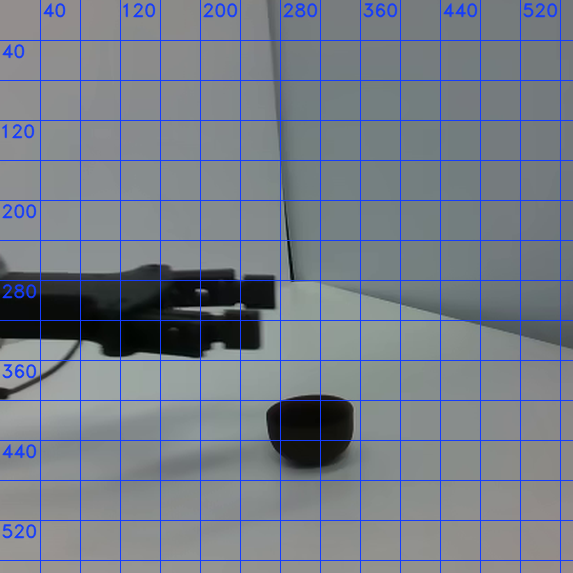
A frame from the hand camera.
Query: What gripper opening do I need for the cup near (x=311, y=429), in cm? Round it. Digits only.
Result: 5
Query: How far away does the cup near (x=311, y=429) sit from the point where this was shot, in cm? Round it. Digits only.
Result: 47
